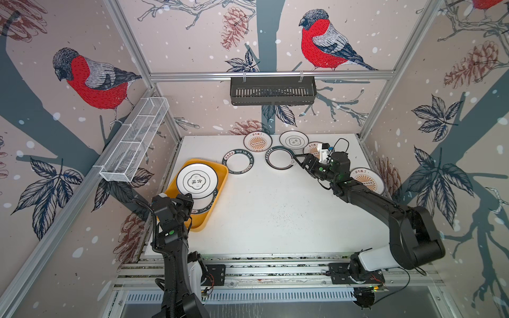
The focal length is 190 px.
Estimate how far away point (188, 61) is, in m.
0.896
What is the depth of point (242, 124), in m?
1.213
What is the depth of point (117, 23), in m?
0.754
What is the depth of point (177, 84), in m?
0.997
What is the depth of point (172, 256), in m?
0.515
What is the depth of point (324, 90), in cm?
103.4
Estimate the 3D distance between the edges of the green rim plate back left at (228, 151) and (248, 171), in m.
0.172
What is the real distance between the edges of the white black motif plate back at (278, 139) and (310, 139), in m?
0.194
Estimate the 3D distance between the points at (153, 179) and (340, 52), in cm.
111.2
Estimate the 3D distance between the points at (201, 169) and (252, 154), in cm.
32.1
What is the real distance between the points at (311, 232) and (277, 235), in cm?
15.0
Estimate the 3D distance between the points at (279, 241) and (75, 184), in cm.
75.3
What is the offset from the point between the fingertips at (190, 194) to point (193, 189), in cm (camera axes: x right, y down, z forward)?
0.8, -1.8, 2.1
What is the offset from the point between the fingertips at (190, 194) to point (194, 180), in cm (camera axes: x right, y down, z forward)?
0.5, -5.7, 4.2
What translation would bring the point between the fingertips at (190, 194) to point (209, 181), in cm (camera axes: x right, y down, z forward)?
7.0, -4.6, 5.8
